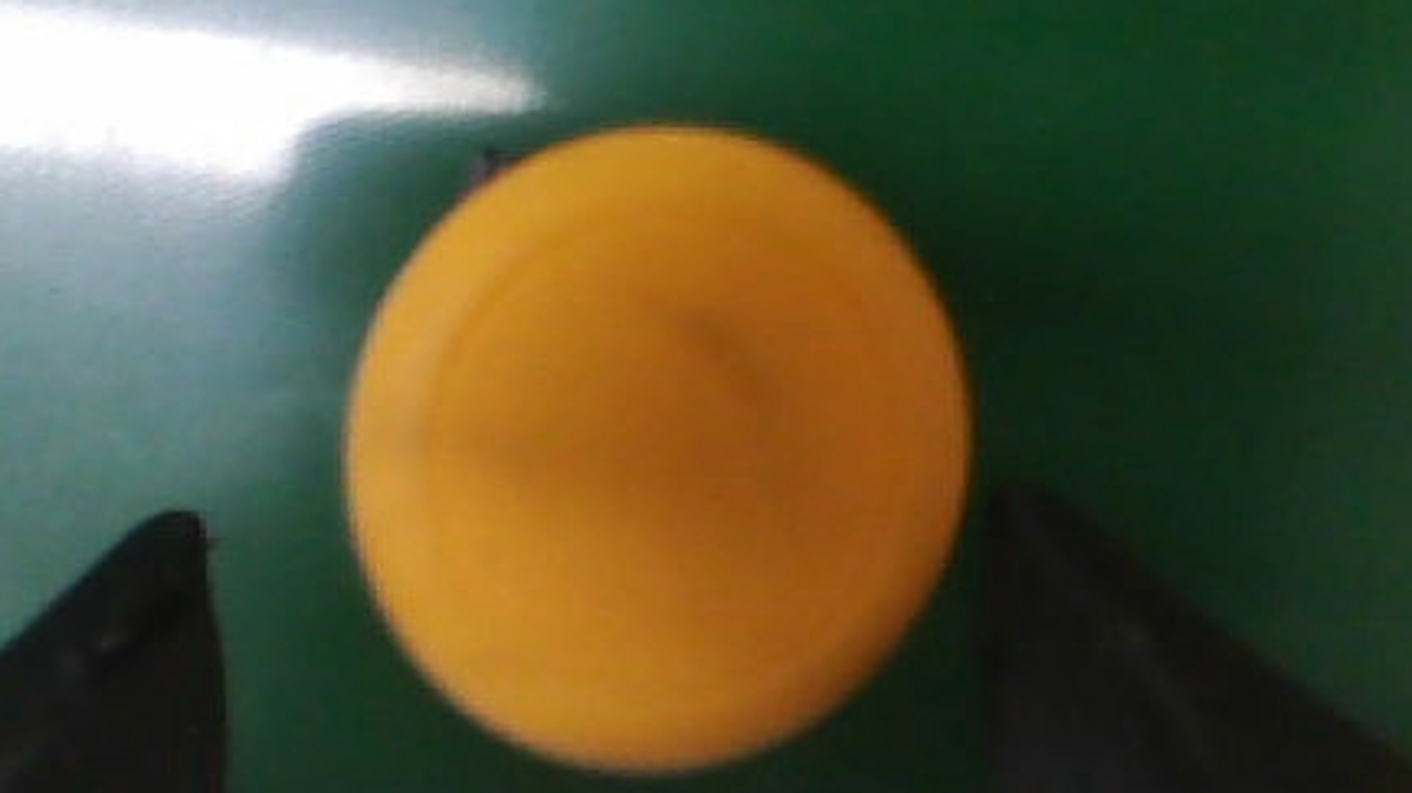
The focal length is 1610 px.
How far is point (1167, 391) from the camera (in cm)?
17.6
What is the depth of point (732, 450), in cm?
11.6
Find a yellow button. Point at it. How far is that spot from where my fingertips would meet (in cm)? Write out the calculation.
Where the fingertips would meet: pixel (630, 627), depth ≈ 11.7 cm
Yellow button: pixel (660, 427), depth ≈ 11.6 cm
Ahead = object depth - fingertip depth = 11.6 - 11.7 = -0.1 cm
Right of the fingertips ≈ 0.2 cm
Down from the fingertips ≈ -1.4 cm
Distance = √(ahead² + right² + down²) = √((-0.1)² + 0.2² + (-1.4)²) = 1.4 cm
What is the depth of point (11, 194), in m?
0.169
